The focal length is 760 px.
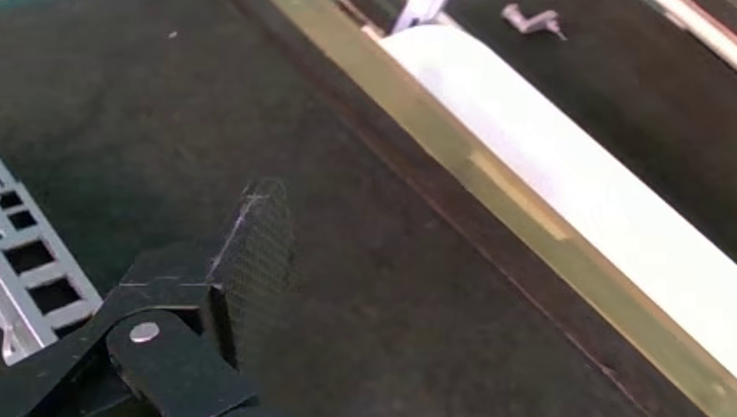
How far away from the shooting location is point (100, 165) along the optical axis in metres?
0.378

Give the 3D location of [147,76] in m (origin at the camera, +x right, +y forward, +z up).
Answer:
(-0.114, 0.420, 0.070)

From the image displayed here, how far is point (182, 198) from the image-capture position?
0.382 meters

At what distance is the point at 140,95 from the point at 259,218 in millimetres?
290

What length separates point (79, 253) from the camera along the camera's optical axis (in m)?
0.347

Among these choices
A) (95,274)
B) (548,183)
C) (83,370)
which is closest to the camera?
(83,370)

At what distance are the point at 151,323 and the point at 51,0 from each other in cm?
37.3

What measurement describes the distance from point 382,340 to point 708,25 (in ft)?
2.522

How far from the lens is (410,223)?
1.383 feet

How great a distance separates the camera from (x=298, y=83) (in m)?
0.456

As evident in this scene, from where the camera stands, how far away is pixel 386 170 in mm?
437

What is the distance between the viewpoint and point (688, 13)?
941 millimetres

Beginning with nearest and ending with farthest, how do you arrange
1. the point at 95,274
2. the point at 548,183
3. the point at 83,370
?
the point at 83,370 < the point at 95,274 < the point at 548,183

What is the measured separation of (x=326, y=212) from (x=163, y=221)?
80mm

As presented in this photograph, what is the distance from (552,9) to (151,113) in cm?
120.7

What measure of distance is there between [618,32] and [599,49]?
0.336 ft

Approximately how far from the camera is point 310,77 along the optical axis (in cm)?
46.0

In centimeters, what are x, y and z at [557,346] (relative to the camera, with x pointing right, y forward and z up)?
(10.3, 40.8, -7.5)

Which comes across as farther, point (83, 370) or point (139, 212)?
point (139, 212)

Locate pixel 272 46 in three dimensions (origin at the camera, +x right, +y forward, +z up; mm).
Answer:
(-56, 467, 98)

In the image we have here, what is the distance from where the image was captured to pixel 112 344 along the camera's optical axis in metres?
0.109

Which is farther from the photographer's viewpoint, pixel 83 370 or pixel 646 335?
pixel 646 335

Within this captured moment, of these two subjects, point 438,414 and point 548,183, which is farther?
point 548,183
